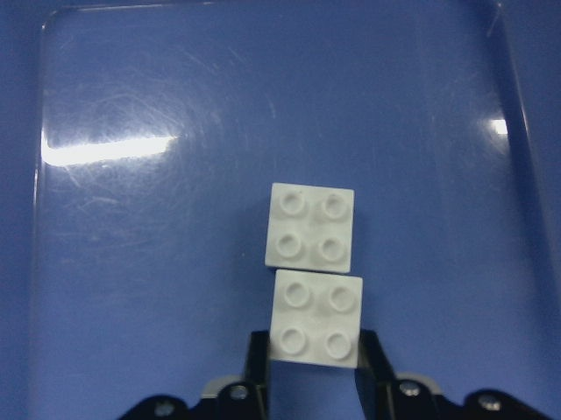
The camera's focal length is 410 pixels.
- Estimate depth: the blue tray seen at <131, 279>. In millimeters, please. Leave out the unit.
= 169
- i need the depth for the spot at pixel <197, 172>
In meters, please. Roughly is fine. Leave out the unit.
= 0.18
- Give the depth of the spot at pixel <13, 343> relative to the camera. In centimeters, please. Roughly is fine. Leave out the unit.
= 16
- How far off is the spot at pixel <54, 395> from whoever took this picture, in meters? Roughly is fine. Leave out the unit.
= 0.16
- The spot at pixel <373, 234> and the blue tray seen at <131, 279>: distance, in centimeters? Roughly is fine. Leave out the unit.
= 10
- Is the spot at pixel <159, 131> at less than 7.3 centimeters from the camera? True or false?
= false
